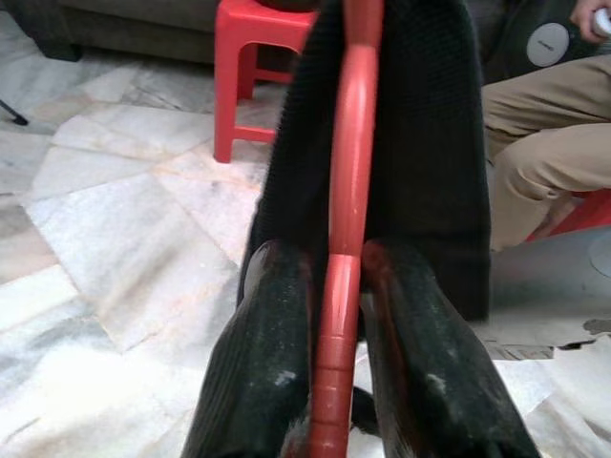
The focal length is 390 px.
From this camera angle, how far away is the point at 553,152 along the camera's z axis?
683 mm

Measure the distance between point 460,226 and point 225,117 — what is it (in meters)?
1.030

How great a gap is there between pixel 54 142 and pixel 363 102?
1.276 metres

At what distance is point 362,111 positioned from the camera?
89 millimetres

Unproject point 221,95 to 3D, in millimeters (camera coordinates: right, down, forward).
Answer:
(-233, -353, 1019)

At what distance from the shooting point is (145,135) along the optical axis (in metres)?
1.164

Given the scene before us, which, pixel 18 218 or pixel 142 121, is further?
pixel 142 121

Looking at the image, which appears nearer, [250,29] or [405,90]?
[405,90]

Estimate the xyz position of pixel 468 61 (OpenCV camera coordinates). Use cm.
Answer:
(3.7, -4.0, 9.1)

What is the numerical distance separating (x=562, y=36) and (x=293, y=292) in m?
1.163

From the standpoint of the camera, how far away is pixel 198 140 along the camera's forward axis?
3.878 ft

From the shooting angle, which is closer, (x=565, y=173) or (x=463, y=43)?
(x=463, y=43)

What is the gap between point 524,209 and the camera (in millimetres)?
719

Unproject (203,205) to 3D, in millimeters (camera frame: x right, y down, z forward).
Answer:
(-287, -64, 1044)

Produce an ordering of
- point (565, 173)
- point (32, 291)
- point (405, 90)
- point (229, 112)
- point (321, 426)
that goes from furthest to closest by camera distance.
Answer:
point (229, 112) > point (32, 291) > point (565, 173) > point (405, 90) > point (321, 426)

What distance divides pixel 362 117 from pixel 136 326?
2.831 ft

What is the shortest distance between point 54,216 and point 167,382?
0.522 metres

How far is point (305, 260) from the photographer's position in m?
0.084

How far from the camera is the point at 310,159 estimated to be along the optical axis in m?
0.106

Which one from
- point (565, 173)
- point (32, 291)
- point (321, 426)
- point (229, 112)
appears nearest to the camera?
point (321, 426)

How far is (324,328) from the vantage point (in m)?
0.085

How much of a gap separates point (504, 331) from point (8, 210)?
1.118m

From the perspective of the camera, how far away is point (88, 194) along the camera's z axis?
3.308ft
